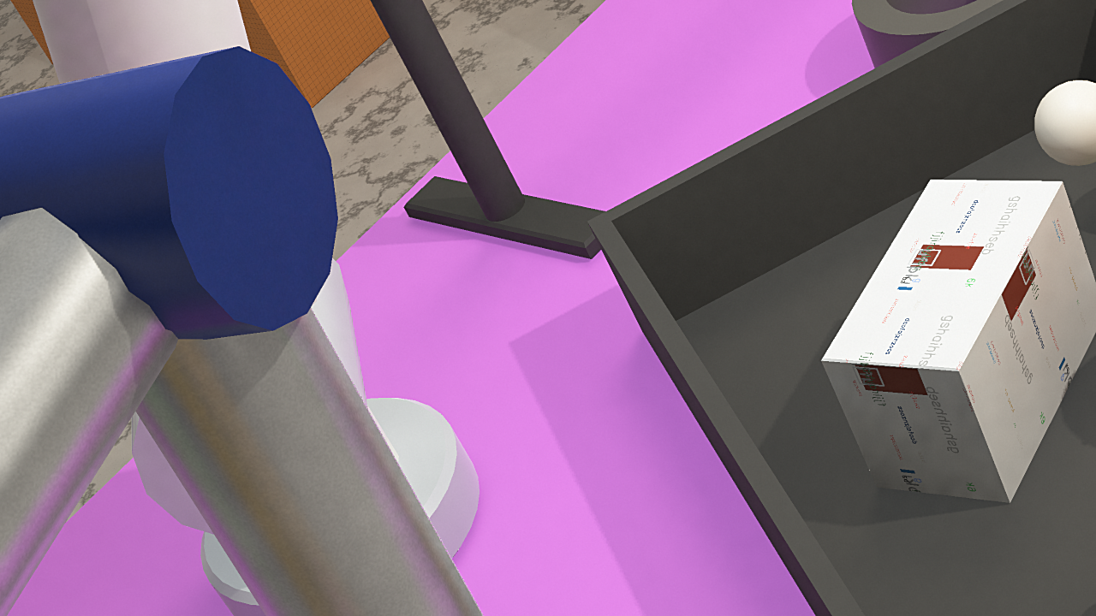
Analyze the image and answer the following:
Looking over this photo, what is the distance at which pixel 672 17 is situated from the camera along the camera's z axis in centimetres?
132.1

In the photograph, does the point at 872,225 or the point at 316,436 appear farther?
the point at 872,225

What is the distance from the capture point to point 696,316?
1063 millimetres

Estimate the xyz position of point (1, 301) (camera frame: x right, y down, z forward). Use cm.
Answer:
(-11.3, -0.1, 42.9)

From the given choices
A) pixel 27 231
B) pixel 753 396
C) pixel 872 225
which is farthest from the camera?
pixel 872 225

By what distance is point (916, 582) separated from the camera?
861mm

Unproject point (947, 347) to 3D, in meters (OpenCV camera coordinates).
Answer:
(0.162, 0.016, 0.843)

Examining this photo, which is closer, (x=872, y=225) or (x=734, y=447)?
(x=734, y=447)

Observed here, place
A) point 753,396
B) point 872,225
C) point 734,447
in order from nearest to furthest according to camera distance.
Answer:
1. point 734,447
2. point 753,396
3. point 872,225

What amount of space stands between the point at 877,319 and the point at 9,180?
501 millimetres

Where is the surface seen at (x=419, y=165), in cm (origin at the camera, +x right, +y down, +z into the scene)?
(-19.7, -22.0, 320.0)

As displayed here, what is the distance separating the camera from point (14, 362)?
424 millimetres

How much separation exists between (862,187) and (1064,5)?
0.441 ft

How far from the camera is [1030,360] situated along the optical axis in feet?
2.892

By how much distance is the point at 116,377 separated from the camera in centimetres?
43.7

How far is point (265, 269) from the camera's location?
0.452 m

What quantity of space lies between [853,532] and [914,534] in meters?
0.028

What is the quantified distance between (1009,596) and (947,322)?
0.374ft

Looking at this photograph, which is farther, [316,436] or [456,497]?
[456,497]

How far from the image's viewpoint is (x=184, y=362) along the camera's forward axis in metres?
0.462

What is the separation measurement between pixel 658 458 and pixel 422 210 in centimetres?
30.7

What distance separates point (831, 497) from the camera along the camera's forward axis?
3.020 ft

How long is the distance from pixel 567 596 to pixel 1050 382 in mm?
236
